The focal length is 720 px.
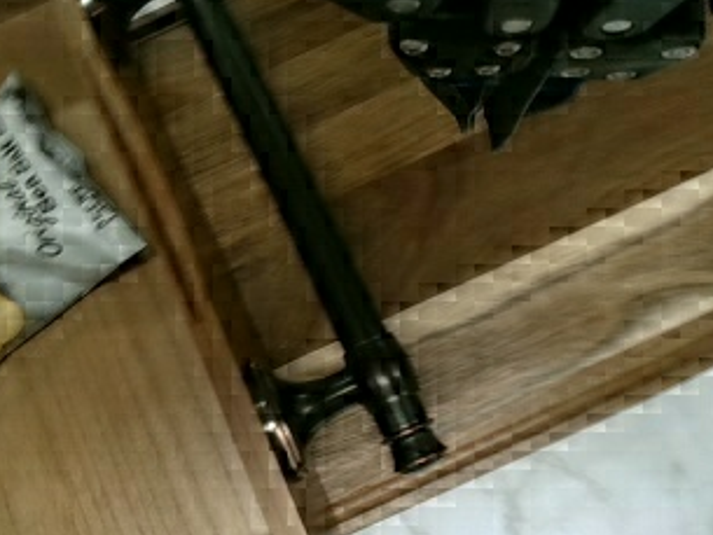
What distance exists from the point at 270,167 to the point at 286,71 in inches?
4.03

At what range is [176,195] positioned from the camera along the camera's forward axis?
0.317 m

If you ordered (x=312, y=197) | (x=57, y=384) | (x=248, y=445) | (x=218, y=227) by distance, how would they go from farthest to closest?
(x=218, y=227) > (x=57, y=384) > (x=312, y=197) > (x=248, y=445)

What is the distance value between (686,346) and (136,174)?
0.275m

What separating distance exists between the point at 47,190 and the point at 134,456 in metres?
0.134

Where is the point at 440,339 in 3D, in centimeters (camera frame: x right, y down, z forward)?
(4.3, 3.7, 36.9)

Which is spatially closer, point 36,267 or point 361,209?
point 36,267

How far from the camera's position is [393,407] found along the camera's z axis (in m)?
0.295

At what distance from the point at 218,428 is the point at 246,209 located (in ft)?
0.383

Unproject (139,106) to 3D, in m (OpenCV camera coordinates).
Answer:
(-0.104, -0.077, 0.344)

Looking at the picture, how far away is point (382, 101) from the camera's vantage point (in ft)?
1.320

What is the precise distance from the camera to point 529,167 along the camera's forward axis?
388mm

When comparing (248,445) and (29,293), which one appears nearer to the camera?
(248,445)

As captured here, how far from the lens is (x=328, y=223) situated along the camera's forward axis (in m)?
0.324

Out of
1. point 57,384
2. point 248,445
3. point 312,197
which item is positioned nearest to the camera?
point 248,445

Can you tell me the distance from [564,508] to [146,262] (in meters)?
0.243

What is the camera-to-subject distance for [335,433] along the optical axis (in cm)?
36.5

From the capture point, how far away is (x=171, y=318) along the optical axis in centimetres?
36.3

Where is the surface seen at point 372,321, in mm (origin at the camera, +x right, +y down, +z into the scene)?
(7, 23, 309)

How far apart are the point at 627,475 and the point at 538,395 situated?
0.059 m

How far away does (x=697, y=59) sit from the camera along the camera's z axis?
0.397 m

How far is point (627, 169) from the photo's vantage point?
1.260 ft
